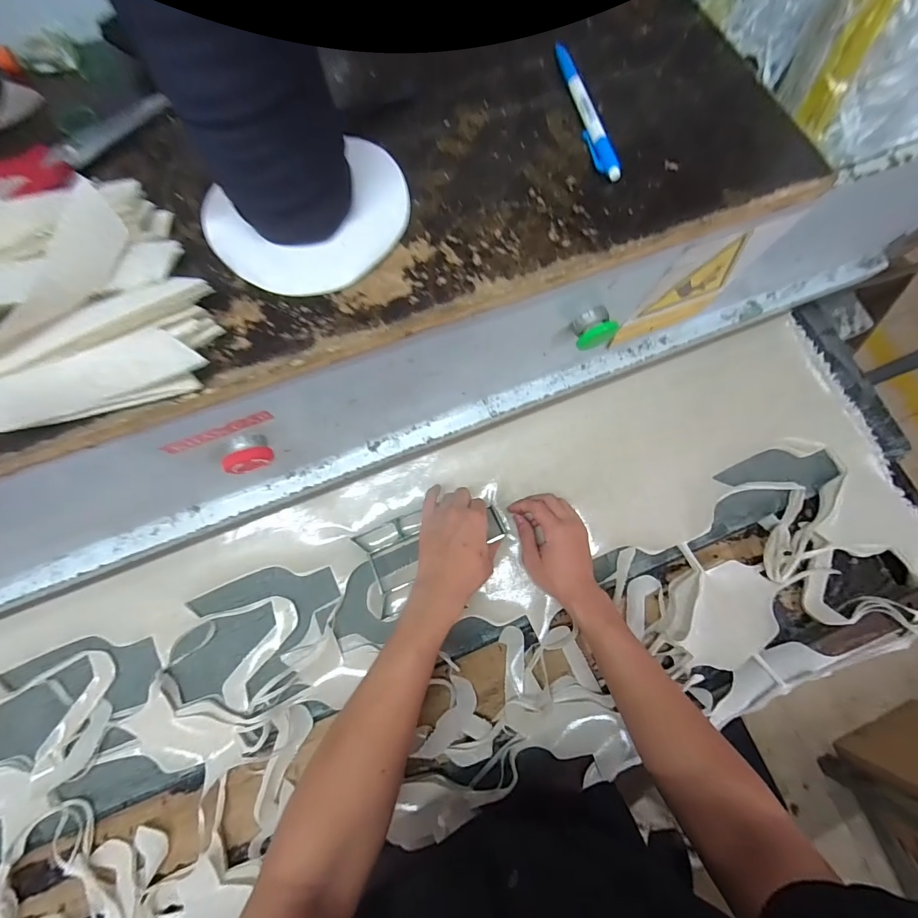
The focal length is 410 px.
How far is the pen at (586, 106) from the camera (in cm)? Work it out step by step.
Opposite edges: (555, 46), (616, 182)
Real span across the line of sight ≈ 11.1 cm
Span in pixels = √((616 - 555)² + (182 - 46)²) = 149 px
Distance = focal length · real span / span in pixels = 410 · 11.1 / 149 = 30.5 cm
